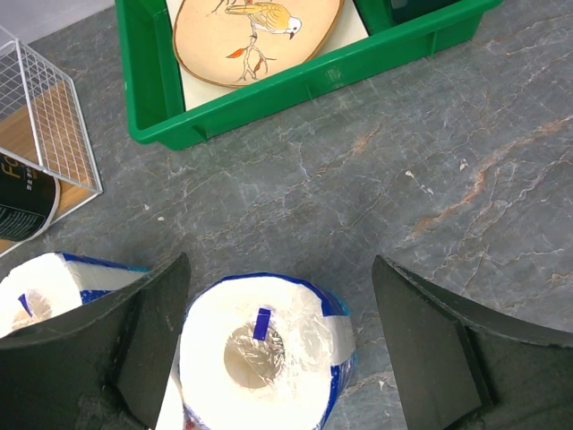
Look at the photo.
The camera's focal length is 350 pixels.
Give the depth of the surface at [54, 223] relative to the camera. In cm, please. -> 43.1 centimetres
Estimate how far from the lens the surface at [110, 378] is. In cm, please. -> 8.2 centimetres
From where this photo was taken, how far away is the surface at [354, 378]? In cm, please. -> 29.6 centimetres
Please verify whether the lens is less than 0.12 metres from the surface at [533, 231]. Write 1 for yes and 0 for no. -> 0
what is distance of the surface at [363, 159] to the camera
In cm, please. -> 34.4 centimetres
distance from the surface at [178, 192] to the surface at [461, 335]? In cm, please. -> 35.9 centimetres
